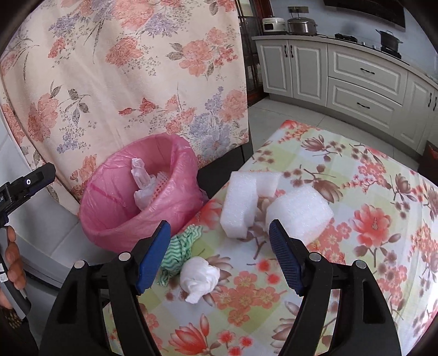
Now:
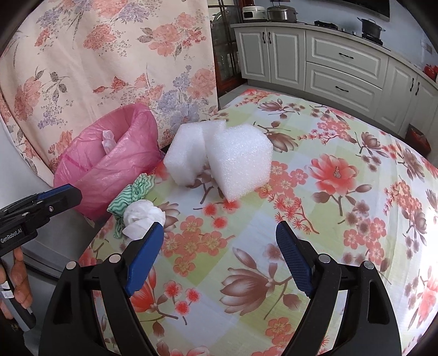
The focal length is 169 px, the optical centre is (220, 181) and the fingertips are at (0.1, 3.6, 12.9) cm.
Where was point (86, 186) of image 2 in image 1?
[127, 235]
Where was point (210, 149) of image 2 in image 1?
[271, 211]
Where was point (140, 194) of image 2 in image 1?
[188, 246]
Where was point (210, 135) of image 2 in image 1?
[265, 189]
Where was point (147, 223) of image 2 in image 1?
[206, 285]
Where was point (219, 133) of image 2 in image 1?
[283, 198]
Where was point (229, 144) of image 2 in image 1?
[293, 210]
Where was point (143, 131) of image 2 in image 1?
[187, 174]
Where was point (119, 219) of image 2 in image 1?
[166, 271]
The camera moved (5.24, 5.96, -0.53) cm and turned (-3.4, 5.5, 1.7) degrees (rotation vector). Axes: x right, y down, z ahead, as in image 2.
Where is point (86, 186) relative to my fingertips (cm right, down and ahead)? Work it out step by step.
Same point in image 1: (127, 235)
Lens distortion: too large to triangulate
Depth ≈ 19.2 cm
Right of the camera ≈ -19.6 cm
Down from the camera ≈ 0.8 cm
From the fingertips = (right, down, depth) - fingertips = (-19.6, 0.8, 19.2) - (0.1, 3.6, 12.9) = (-19.7, -2.8, 6.3) cm
If I closed now, would that point be between the fingertips? no
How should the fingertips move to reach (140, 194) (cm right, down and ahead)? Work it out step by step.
Same point in image 1: (188, 246)
Lens distortion: too large to triangulate
Depth ≈ 22.1 cm
Right of the camera ≈ -11.3 cm
Down from the camera ≈ 1.9 cm
From the fingertips = (right, down, depth) - fingertips = (-11.3, 1.9, 22.1) - (0.1, 3.6, 12.9) = (-11.4, -1.7, 9.2) cm
If I closed now, would that point be between the fingertips? no
